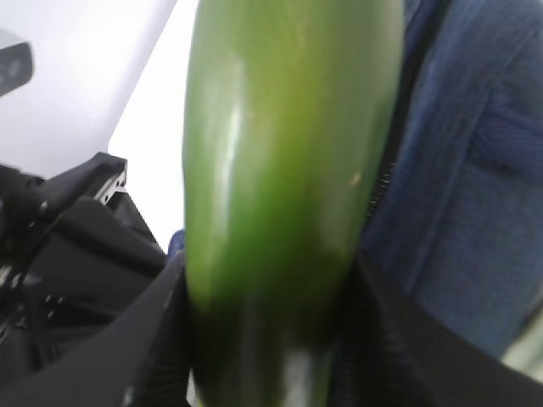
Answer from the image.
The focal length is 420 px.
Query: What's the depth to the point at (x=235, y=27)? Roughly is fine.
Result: The camera is 0.07 metres from the point at (x=235, y=27).
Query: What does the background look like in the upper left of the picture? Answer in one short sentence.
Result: It is a plain, pale, whitish surface.
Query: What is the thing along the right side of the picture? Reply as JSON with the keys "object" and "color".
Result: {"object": "fabric item", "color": "dark blue"}
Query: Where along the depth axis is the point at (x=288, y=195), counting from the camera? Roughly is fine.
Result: Depth: 0.08 metres.
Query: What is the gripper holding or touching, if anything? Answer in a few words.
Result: A shiny, smooth green object
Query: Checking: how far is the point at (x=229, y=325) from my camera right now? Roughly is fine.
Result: Around 0.09 metres.
